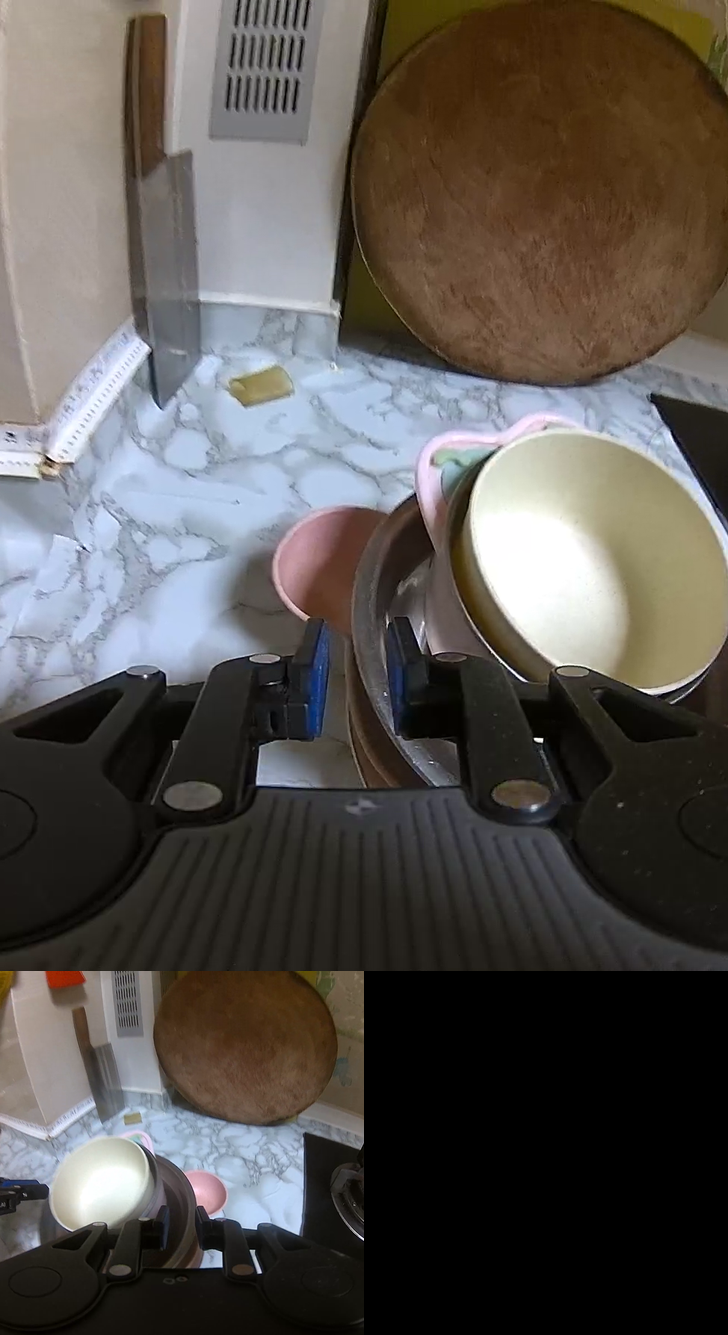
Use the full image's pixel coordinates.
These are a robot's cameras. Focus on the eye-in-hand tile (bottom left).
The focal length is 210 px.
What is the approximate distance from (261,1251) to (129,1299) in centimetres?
5.7

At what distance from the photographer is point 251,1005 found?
0.297m

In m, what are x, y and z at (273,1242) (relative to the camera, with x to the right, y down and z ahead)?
(0.036, 0.034, 0.070)

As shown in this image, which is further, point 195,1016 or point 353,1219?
point 195,1016

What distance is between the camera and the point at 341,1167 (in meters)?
0.347

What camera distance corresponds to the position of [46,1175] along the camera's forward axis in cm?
37.9

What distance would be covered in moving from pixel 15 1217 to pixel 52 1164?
151 millimetres

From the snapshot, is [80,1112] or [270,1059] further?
[80,1112]

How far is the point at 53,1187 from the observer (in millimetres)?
191

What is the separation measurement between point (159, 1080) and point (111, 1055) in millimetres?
146

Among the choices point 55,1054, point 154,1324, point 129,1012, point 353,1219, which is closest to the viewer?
point 154,1324

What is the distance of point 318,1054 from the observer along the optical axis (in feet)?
1.010

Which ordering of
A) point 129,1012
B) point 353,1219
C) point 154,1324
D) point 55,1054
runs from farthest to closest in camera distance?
point 129,1012 > point 55,1054 > point 353,1219 > point 154,1324

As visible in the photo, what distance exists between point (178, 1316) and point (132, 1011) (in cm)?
53.1

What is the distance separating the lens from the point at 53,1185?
19.4cm

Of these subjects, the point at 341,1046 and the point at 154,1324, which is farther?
the point at 341,1046

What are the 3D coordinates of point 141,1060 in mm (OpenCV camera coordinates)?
(-101, -232, 478)

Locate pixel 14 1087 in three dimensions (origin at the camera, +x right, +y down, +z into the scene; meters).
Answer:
(-0.397, -0.159, 0.357)

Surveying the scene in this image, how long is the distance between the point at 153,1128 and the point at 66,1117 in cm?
21.2

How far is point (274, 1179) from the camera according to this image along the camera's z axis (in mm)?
350

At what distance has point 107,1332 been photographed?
31mm

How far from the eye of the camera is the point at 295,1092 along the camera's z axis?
1.260 feet

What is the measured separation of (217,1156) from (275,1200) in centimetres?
14.2
